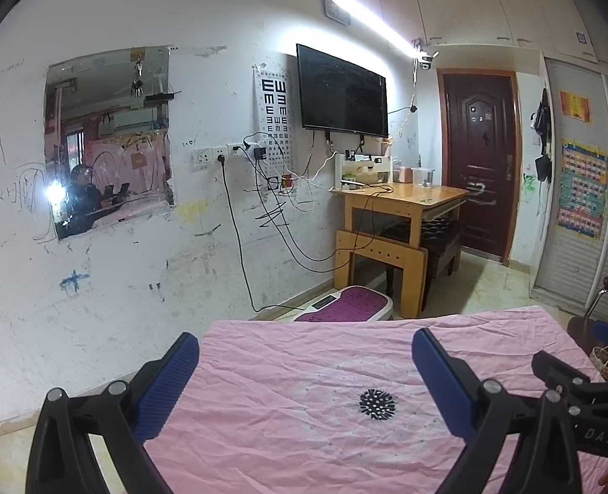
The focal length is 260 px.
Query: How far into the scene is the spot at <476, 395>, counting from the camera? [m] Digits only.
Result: 0.06
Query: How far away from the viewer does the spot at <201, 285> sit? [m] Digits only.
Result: 1.19
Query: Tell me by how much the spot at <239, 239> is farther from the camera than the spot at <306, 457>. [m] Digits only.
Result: 1.14
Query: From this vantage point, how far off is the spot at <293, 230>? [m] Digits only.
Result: 1.53
